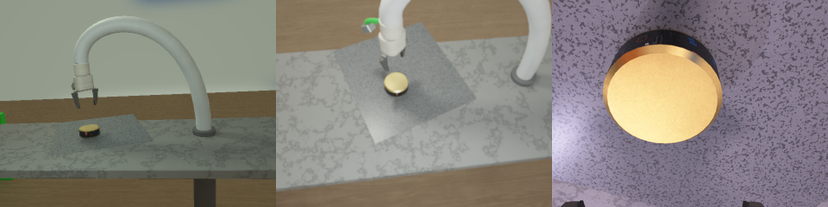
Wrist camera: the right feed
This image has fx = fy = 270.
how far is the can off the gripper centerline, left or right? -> 0.6cm left
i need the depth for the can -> About 18.0cm
